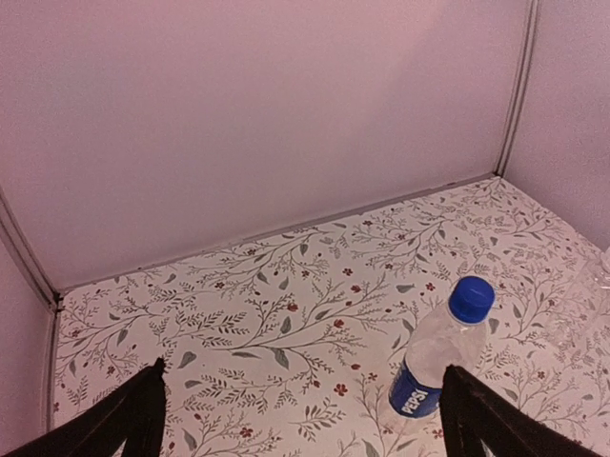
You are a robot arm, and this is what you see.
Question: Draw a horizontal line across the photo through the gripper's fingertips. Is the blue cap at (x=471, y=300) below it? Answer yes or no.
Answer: No.

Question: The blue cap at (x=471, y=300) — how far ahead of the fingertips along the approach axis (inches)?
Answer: 3.6 in more.

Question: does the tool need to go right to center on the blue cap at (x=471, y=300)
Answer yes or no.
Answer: Yes.

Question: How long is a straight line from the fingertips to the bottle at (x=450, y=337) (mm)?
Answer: 173 mm away.

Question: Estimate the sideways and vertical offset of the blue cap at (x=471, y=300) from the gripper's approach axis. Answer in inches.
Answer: It's 4.4 in to the right and 1.6 in down.

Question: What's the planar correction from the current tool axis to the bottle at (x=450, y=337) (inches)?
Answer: To center the bottle at (x=450, y=337) on the tool axis, the gripper moves 4.4 in to the right and 3.4 in down.

